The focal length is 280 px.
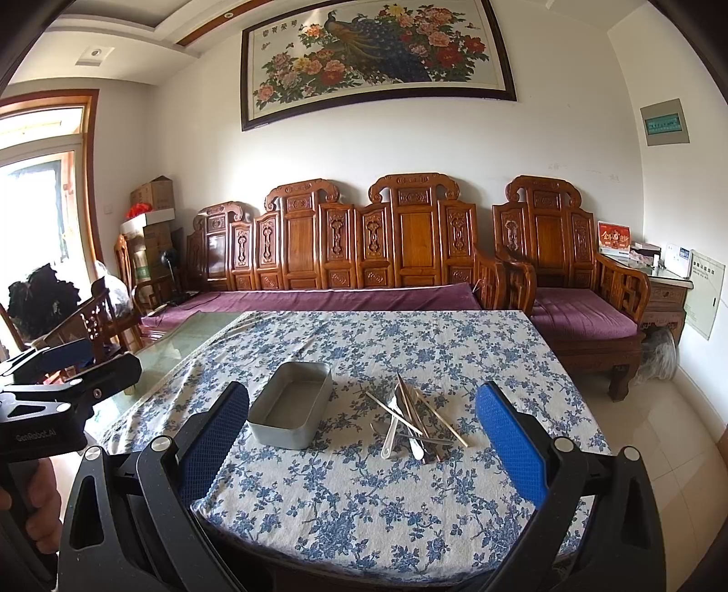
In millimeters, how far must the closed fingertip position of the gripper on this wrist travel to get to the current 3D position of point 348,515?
316

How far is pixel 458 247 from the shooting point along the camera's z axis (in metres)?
1.483

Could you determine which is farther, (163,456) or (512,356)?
(512,356)

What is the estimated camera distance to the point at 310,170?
1.608m

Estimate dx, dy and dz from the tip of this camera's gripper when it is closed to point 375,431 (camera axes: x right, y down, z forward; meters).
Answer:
(0.022, 0.188, 0.345)

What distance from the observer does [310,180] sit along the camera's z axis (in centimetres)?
160.9

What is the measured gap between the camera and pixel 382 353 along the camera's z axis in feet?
2.396

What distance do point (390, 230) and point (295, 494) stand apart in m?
1.435

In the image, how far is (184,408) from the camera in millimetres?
538

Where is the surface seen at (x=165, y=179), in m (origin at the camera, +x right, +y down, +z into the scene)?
(-1.672, -1.086, 1.766)

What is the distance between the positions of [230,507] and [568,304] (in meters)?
1.454

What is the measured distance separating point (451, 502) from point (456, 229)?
1416 millimetres

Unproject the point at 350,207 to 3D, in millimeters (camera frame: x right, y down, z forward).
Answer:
(-71, -593, 1591)

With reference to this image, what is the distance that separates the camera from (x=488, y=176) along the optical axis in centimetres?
138.9

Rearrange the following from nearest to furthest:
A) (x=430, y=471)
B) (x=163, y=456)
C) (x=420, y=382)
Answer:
(x=163, y=456)
(x=430, y=471)
(x=420, y=382)

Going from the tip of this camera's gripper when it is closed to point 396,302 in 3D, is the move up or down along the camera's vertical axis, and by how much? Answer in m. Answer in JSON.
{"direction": "up", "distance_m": 0.063}

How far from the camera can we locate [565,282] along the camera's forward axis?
52.43 inches

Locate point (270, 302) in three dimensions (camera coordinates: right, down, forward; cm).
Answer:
(-51.9, -3.0, 153.4)

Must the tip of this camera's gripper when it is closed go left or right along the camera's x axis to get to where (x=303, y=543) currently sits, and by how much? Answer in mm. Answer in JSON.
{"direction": "left", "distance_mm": 80}

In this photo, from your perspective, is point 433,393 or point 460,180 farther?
point 460,180

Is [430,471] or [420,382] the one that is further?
[420,382]

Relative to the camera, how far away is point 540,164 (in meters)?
1.269

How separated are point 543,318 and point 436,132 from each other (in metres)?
1.179

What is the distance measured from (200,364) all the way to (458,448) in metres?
0.722

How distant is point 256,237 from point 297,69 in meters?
1.224

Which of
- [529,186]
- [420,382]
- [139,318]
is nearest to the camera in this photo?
[420,382]

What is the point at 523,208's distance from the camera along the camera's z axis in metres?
1.352
